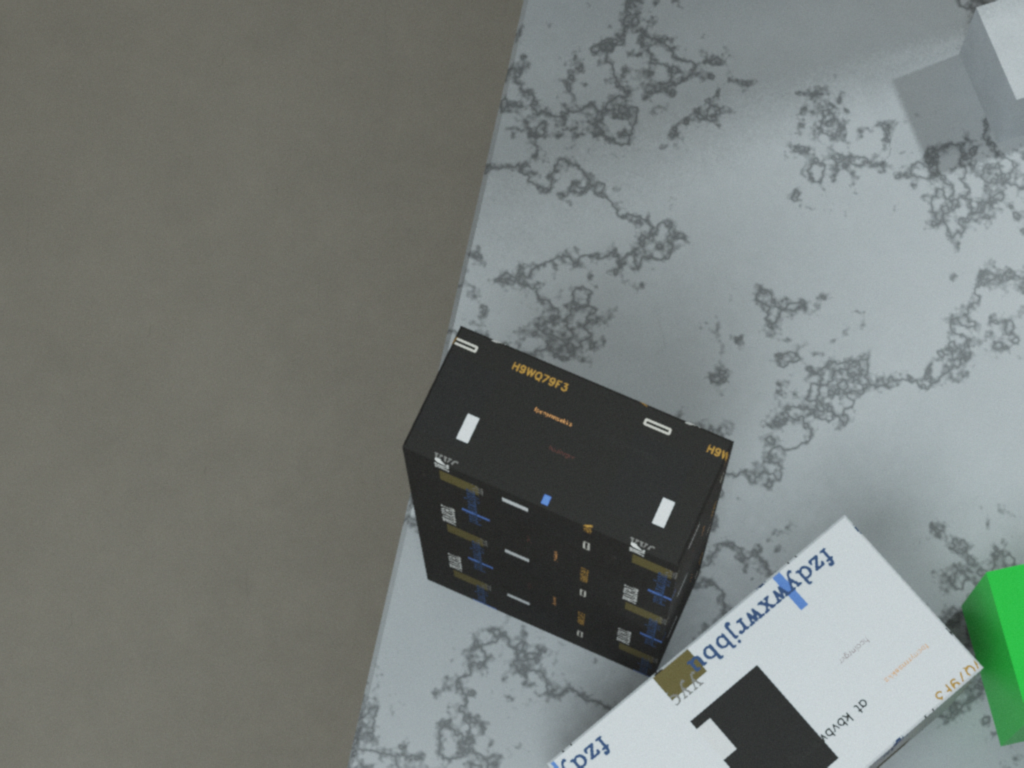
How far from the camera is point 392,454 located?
1.587 m

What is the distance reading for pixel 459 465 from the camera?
692mm

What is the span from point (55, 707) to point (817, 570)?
0.864 metres

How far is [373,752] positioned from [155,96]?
3.004 ft

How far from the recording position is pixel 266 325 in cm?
161.5

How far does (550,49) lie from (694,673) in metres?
0.265

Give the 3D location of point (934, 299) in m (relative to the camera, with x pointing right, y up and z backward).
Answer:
(0.153, 0.031, -0.882)

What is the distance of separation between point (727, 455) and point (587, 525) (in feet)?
0.148

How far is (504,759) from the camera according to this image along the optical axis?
83.2cm

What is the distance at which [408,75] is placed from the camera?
1670 millimetres

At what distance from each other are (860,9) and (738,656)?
278 millimetres

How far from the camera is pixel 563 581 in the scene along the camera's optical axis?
0.763m

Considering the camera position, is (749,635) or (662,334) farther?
(662,334)

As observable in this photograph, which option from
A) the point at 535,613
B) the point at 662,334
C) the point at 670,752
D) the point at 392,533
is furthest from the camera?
the point at 392,533

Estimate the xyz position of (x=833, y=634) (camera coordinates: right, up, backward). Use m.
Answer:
(0.102, -0.079, -0.772)

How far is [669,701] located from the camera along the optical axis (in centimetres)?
76.6

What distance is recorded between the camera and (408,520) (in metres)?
0.859

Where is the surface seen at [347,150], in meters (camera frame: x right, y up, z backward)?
(-0.112, 0.159, -1.653)

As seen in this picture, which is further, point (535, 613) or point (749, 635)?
point (535, 613)

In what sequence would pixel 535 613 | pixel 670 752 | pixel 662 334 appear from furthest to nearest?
pixel 662 334, pixel 535 613, pixel 670 752

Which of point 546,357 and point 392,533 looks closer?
point 546,357

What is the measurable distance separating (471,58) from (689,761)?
3.211 ft

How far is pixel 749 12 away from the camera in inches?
36.14
